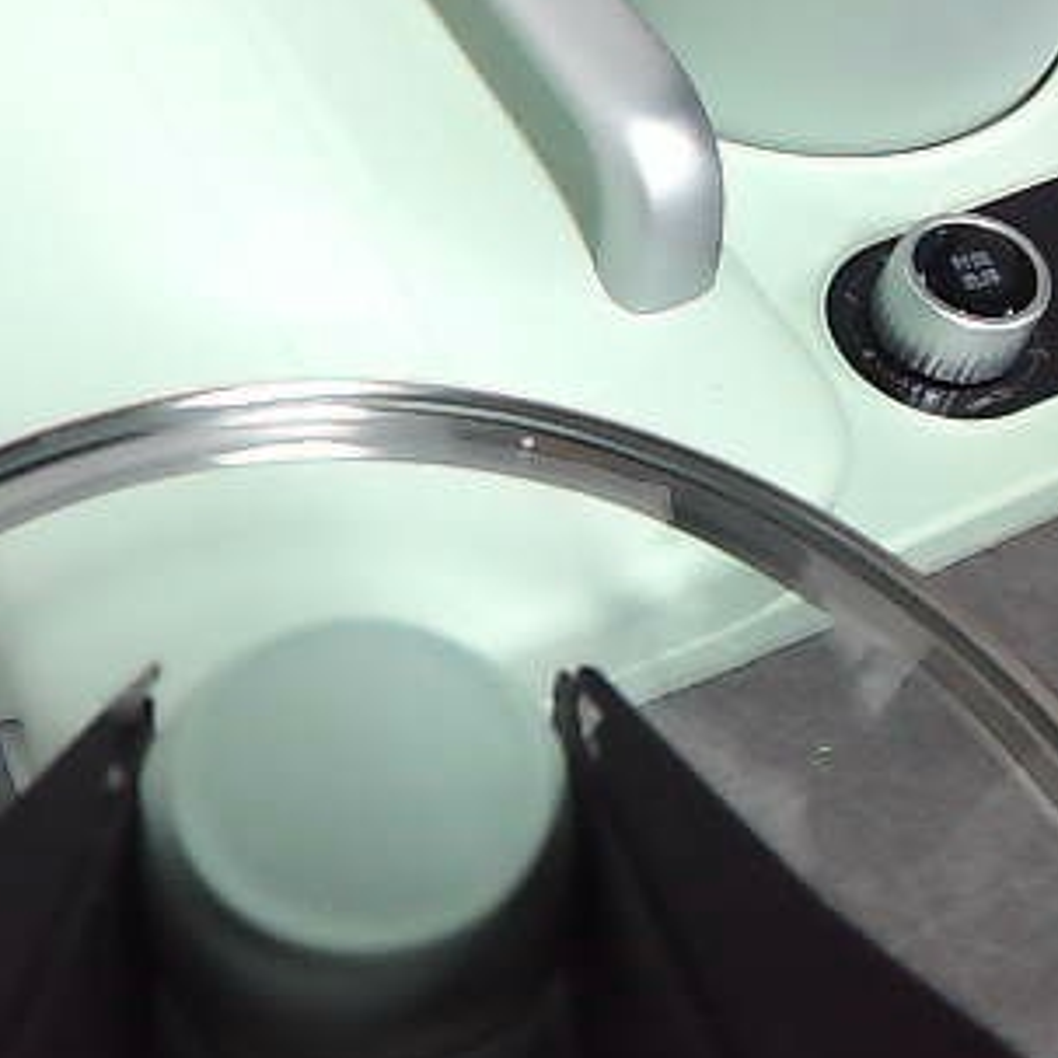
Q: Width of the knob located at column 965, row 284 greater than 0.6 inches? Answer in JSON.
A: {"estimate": true}
